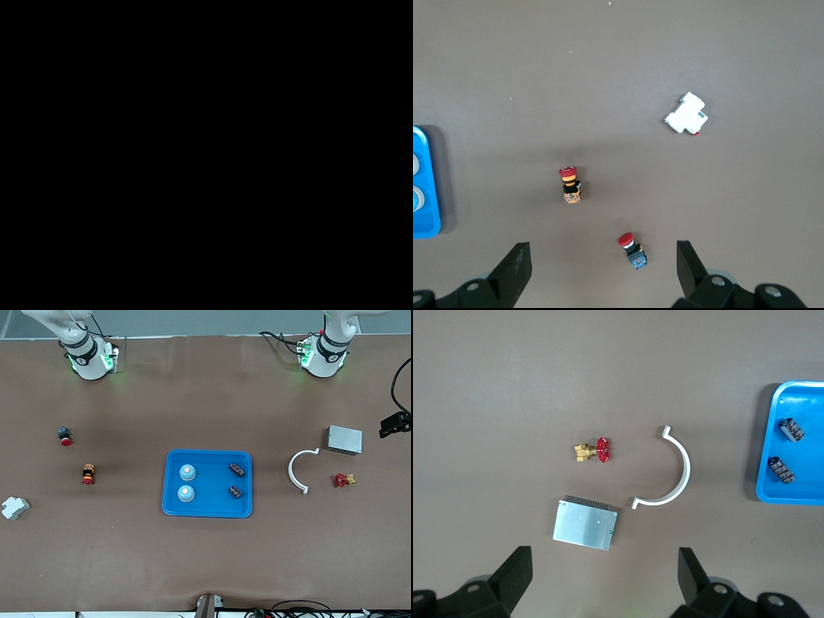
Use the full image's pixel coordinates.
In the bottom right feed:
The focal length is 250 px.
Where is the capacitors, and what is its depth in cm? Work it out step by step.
Location: (781, 469)
Edges: (769, 458), (791, 482)
Apparent span = √((791 - 769)² + (482 - 458)²) = 33 px
True span ≈ 7.0 cm
Depth = focal length · true span / apparent span = 250 · 7.0 / 33 = 53.0 cm
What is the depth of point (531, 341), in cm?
50.0
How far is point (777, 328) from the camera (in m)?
0.499
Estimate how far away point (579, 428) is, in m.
0.542
